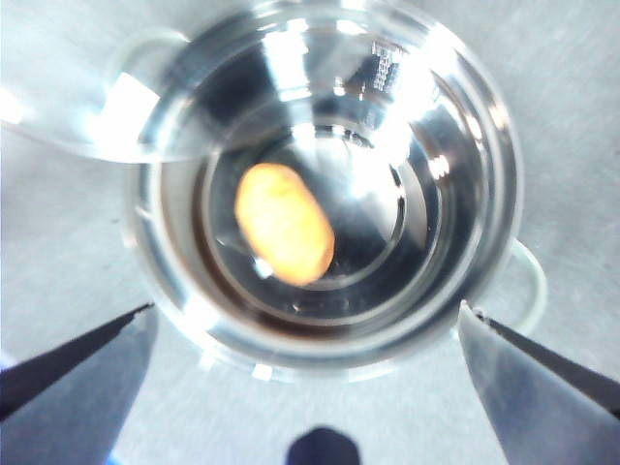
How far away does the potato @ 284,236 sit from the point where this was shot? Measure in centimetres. about 28.1 cm
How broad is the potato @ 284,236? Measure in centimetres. about 5.4 cm
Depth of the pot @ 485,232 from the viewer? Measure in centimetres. about 26.6 cm
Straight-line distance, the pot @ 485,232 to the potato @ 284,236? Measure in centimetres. about 12.5 cm
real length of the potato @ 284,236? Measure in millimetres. about 91 mm
